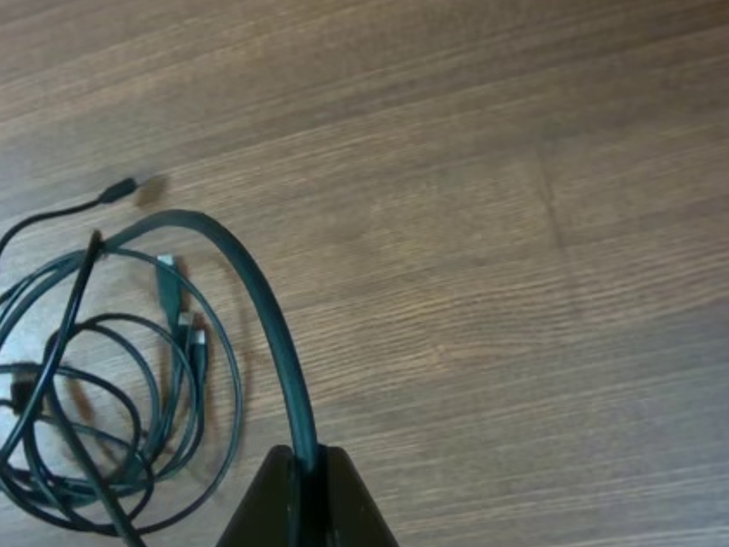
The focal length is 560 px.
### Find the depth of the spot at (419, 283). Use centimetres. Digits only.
30.3

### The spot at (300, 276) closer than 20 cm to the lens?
no

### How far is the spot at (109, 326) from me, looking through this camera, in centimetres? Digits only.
30.8

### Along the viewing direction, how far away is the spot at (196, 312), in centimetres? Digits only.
30.7

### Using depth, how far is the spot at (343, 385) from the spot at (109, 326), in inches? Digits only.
5.4

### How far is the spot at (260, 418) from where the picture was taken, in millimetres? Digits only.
295

